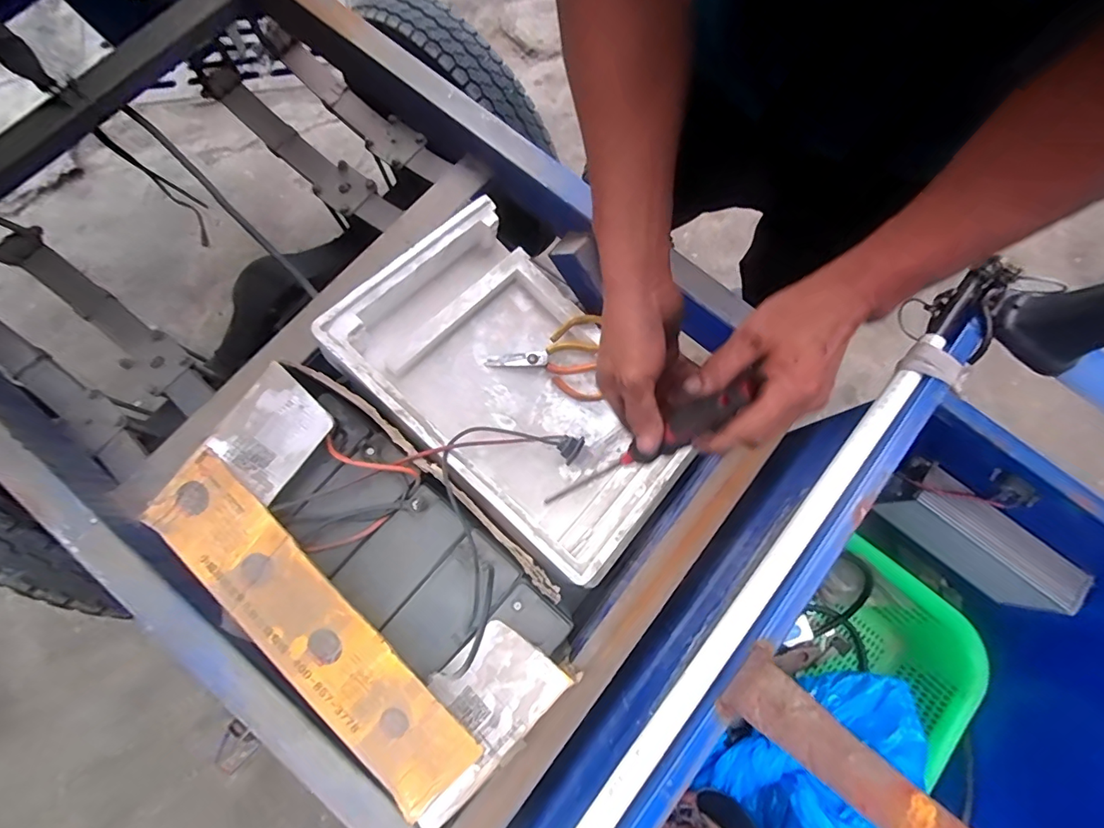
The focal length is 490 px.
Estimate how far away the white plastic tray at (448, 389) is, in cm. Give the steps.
Opposite edges: (392, 262), (625, 549)
Real span ≈ 45.4 cm
Span in pixels = √((625 − 392)² + (549 − 262)²) = 370 px
Distance = focal length × real span / span in pixels = 490 × 45.4 / 370 = 60.1 cm
